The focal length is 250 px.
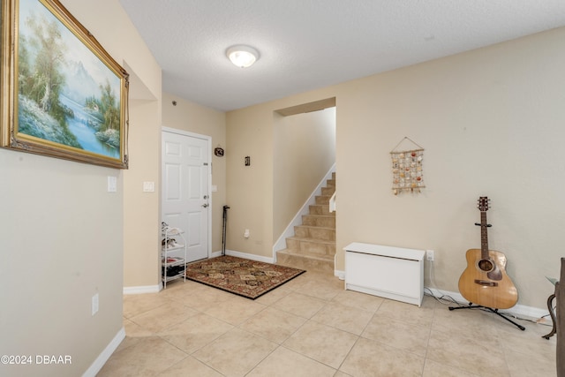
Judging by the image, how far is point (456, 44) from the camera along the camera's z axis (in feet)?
8.07

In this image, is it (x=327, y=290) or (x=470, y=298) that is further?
(x=327, y=290)

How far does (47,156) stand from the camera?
1.17m

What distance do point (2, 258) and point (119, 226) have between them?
3.27ft

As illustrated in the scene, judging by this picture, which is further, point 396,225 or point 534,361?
point 396,225

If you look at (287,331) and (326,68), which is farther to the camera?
(326,68)

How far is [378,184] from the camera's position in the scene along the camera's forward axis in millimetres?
3096

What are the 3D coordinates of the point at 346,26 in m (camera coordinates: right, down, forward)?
(0.56, -1.42, 2.20)

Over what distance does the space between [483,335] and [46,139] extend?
316 cm

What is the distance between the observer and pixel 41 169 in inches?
45.3

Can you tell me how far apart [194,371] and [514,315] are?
111 inches

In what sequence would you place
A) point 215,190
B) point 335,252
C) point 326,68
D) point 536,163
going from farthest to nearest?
point 215,190
point 335,252
point 326,68
point 536,163

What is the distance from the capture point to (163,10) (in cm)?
200

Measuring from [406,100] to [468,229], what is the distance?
157 cm

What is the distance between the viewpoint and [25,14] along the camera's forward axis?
1.02 metres

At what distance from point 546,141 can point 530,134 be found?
129 mm

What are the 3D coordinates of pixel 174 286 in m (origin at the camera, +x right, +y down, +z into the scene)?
(-1.32, 1.20, 3.05)

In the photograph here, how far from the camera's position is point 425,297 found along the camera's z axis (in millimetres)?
2715

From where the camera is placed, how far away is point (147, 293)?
2.84 meters

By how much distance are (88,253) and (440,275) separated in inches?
125

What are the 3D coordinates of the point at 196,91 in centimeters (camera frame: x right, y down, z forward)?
(-125, -141, 362)

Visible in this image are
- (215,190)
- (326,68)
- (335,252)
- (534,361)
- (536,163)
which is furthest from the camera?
(215,190)

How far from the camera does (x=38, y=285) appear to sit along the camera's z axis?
1.13 m
